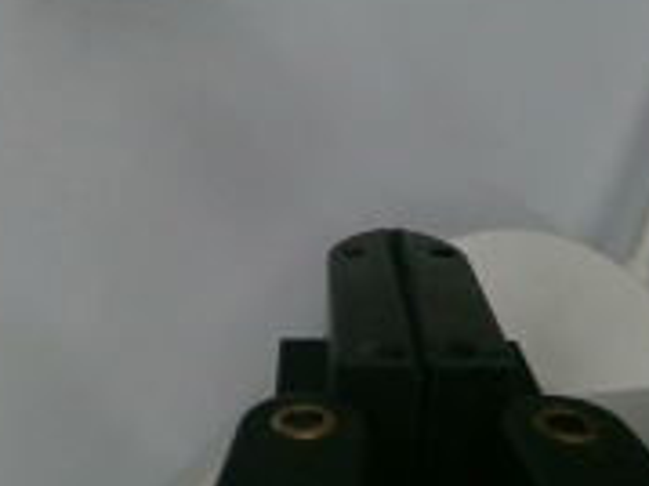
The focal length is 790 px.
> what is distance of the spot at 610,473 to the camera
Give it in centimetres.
I'd say 6.4 centimetres.
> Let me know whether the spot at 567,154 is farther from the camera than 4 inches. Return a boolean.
True
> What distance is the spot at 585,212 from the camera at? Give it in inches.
Depth: 8.8 inches.
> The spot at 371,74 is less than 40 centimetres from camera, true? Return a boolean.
True
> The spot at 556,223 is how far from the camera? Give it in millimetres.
I'd say 219 millimetres.
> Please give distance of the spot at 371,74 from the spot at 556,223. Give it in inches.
They're about 2.6 inches apart.
